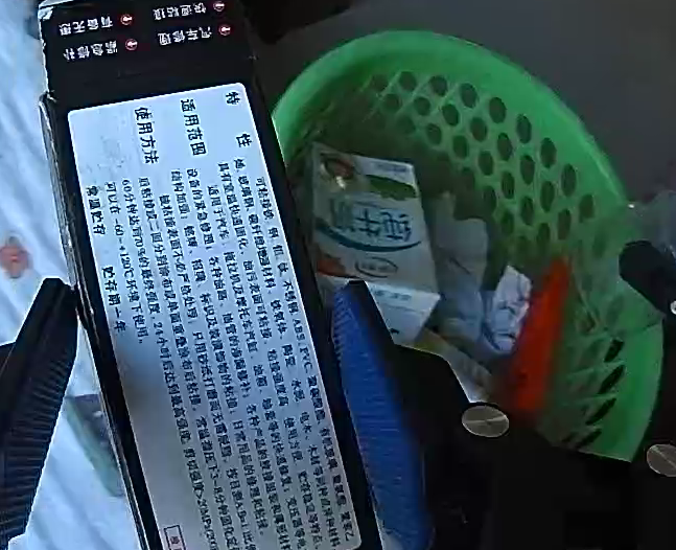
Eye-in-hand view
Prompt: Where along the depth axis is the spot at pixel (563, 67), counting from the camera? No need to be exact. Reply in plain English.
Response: The distance from the camera to the spot at pixel (563, 67) is 182cm.

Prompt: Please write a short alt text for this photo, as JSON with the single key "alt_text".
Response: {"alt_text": "Black box with a Chinese-language label held in a gripper beside a green plastic basket of discarded items"}

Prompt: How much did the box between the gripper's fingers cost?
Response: Can't tell from the photo.

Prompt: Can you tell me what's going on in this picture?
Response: A gripper is holding a long black box with a white label of Chinese text, next to a green perforated basket containing a carton, crumpled white material and something orange-red.

